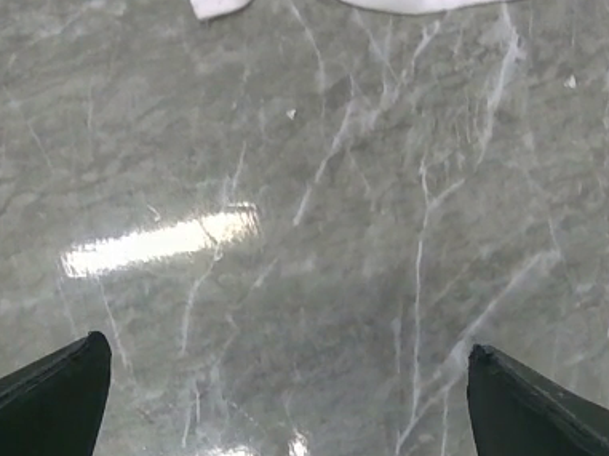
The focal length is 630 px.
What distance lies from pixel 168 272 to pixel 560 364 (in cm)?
25.2

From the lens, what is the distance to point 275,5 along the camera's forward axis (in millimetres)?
391

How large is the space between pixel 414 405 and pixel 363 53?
220mm

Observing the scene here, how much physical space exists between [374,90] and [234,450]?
0.24m

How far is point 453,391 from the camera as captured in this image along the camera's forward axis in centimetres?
38.5

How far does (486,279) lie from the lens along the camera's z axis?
39.0 cm

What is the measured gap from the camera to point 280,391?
377 millimetres

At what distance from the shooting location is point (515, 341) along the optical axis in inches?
15.32

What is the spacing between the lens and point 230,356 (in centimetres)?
37.6

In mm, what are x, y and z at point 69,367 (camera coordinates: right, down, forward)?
(-47, 28, 124)

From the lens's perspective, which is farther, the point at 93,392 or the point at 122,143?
the point at 122,143

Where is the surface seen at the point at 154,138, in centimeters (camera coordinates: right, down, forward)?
(-9.0, -5.3, 38.0)

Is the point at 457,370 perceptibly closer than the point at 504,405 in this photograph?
No

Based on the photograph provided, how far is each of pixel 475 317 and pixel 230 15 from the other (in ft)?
0.78

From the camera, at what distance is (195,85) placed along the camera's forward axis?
15.11 inches

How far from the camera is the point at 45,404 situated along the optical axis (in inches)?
4.45

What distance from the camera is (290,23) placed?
1.281 ft

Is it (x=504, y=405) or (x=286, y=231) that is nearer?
(x=504, y=405)

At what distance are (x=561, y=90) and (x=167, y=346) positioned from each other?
0.963ft

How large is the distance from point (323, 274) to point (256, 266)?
0.135ft

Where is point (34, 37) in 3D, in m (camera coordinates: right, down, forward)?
(-0.159, -0.112, 0.379)
